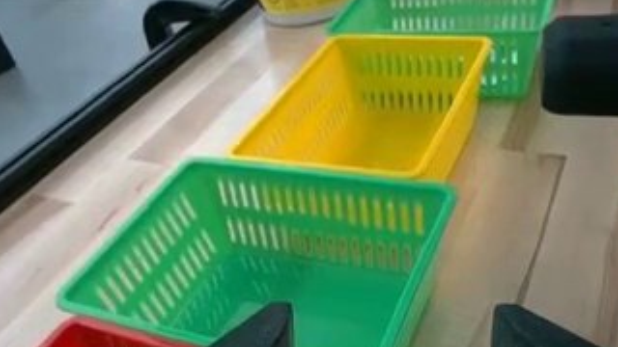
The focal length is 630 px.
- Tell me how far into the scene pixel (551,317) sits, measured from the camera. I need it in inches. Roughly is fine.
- roughly 11 inches
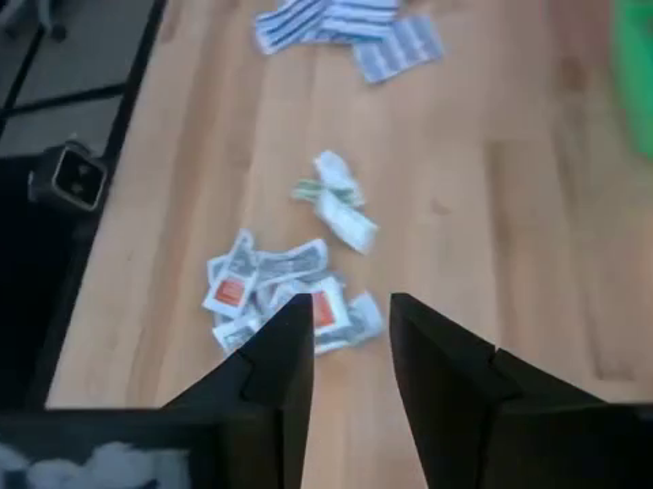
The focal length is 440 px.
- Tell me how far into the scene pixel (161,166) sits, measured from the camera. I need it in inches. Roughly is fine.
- roughly 15 inches
